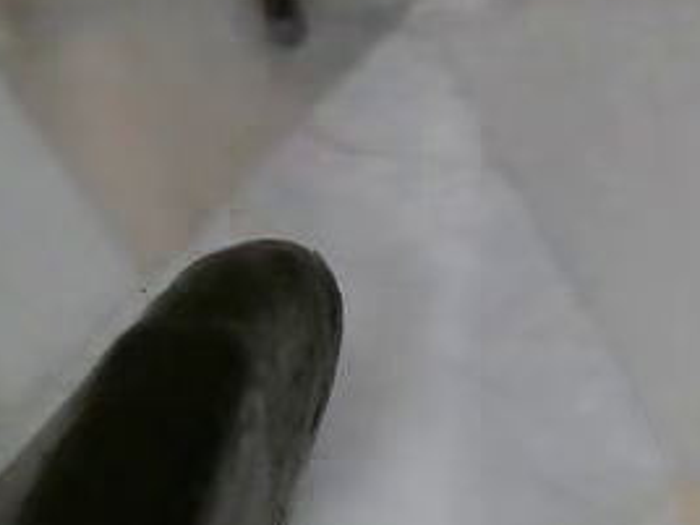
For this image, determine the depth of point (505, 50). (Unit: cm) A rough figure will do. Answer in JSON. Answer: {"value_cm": 65}
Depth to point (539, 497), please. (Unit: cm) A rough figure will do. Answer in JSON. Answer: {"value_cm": 65}
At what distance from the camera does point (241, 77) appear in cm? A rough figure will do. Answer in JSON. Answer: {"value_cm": 65}
